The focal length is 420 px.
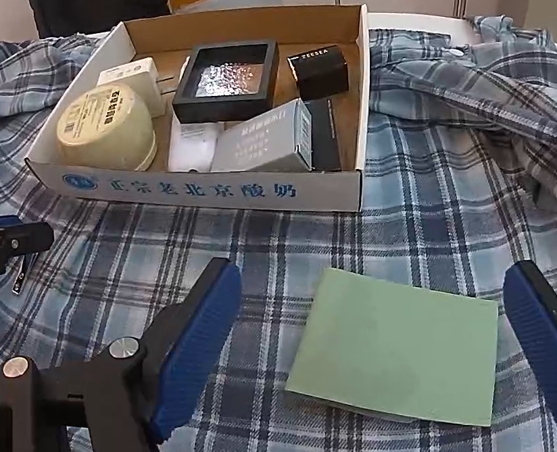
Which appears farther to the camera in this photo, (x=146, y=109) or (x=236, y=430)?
(x=146, y=109)

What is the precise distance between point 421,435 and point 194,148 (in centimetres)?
21.8

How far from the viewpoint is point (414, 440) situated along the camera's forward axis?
0.168 meters

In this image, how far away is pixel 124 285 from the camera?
0.794 ft

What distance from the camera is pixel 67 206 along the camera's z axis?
0.941 feet

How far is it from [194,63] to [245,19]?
80 millimetres

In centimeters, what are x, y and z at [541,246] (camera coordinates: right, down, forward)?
(15.0, 1.7, 20.6)

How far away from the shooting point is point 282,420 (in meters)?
0.185

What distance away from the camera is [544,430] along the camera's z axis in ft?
0.494

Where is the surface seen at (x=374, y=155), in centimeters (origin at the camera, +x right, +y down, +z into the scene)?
(6.4, -4.7, 27.2)

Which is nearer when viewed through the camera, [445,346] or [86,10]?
[445,346]

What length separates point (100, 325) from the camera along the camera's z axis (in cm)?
22.8

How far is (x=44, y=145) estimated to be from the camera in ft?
0.909

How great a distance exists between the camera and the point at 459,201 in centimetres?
23.7

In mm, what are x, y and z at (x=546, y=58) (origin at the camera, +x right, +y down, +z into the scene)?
(204, -126, 252)

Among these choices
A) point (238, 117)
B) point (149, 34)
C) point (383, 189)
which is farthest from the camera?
point (149, 34)

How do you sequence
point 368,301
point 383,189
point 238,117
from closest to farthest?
point 368,301 < point 383,189 < point 238,117

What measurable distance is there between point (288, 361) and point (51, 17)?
64.50 inches

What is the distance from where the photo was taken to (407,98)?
0.934ft

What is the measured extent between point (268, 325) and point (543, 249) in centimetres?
16.1

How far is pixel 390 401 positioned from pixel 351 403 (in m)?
0.017

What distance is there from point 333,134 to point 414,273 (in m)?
0.103
